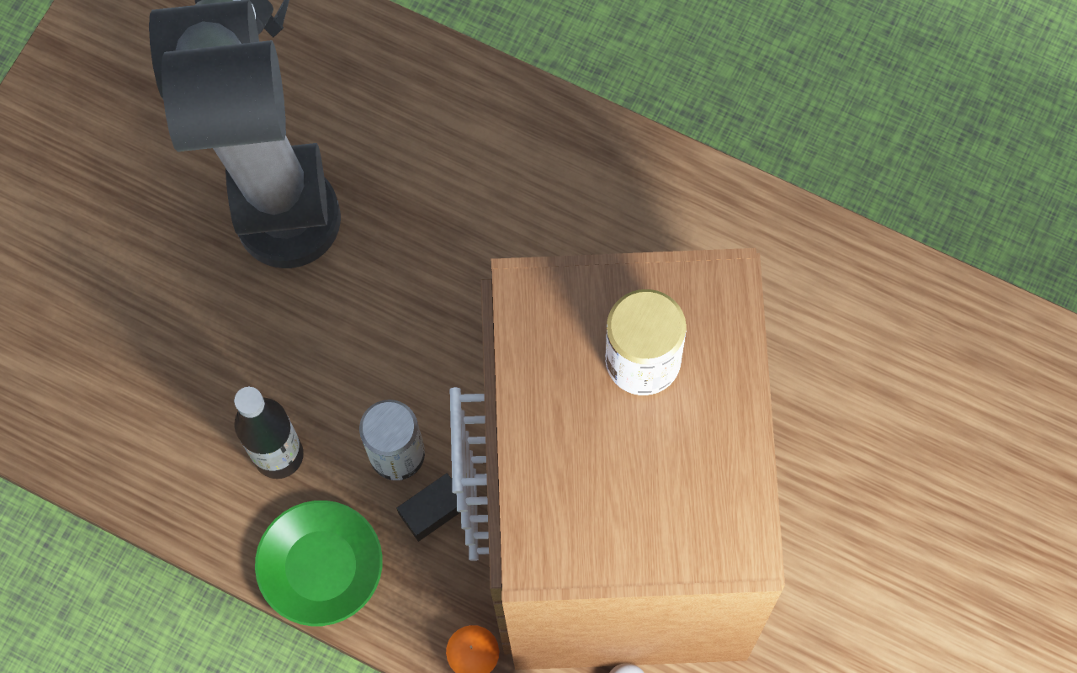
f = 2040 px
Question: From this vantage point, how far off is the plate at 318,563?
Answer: 2.37 metres

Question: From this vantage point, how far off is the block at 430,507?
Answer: 2.36 metres

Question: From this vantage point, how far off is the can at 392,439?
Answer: 2.29 metres

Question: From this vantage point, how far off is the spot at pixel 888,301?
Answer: 2.46 metres

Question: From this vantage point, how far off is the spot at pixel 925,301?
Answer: 2.46 metres

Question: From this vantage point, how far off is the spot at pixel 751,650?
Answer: 2.26 metres

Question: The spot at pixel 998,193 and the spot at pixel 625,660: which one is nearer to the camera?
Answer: the spot at pixel 625,660

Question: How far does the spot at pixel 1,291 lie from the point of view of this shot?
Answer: 2.49 metres

